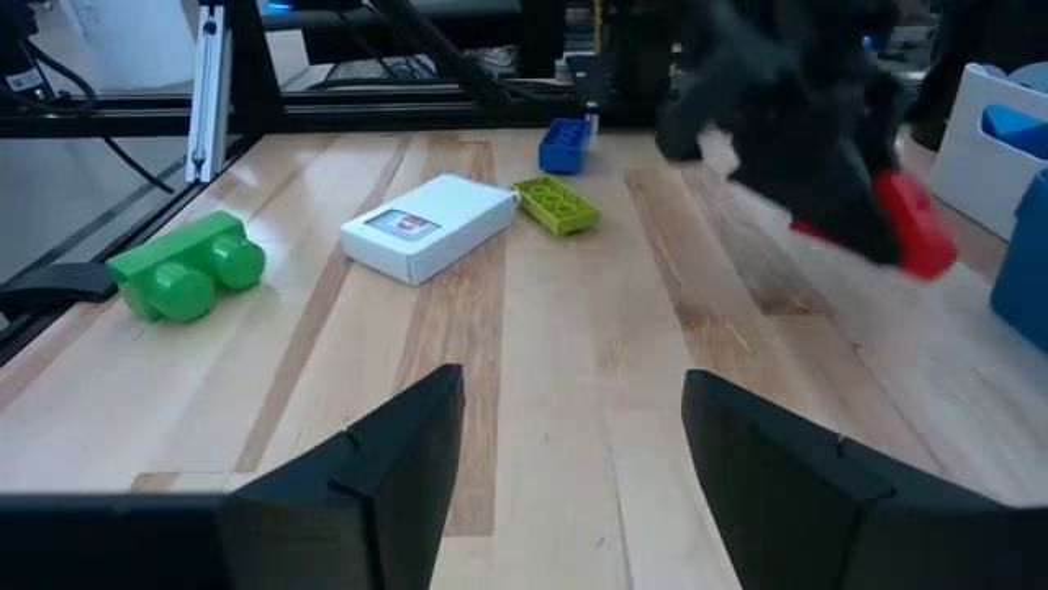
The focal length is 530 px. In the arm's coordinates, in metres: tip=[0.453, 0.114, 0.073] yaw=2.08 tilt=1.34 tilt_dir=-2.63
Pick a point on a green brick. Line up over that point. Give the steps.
Green brick: at (169, 272)
Where the gripper would land: below the picture
Error right in the picture ≈ -0.186 m
Error up in the picture ≈ 0.142 m
Picture right, in the arm's axes = (cos(yaw), sin(yaw)) = (cos(2.08), sin(2.08)) = (-0.487, 0.873)
Picture up, in the arm's axes = (-sin(yaw), cos(yaw)) = (-0.873, -0.487)
Move = error right * picture right + error up * picture up = -0.186 * (-0.487, 0.873) + 0.142 * (-0.873, -0.487) = (-0.033, -0.232) m
Target = tip + move = (0.453, 0.114) + (-0.033, -0.232) = (0.420, -0.118) m
Distance to move = sqrt((-0.033)^2 + (-0.232)^2) = 0.234 m
Lined up before moving (within 0.02 m)? 0.234 >= 0.02, so no
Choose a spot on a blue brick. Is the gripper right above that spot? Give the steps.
Blue brick: at (562, 148)
Where the gripper would land: below the picture
Error right in the picture ≈ 0.016 m
Error up in the picture ≈ 0.313 m
Picture right, in the arm's axes = (cos(yaw), sin(yaw)) = (cos(2.08), sin(2.08)) = (-0.487, 0.873)
Picture up, in the arm's axes = (-sin(yaw), cos(yaw)) = (-0.873, -0.487)
Move = error right * picture right + error up * picture up = 0.016 * (-0.487, 0.873) + 0.313 * (-0.873, -0.487) = (-0.281, -0.138) m
Target = tip + move = (0.453, 0.114) + (-0.281, -0.138) = (0.172, -0.024) m
Distance to move = sqrt((-0.281)^2 + (-0.138)^2) = 0.313 m
Lined up (within 0.02 m)? 0.313 >= 0.02, so no
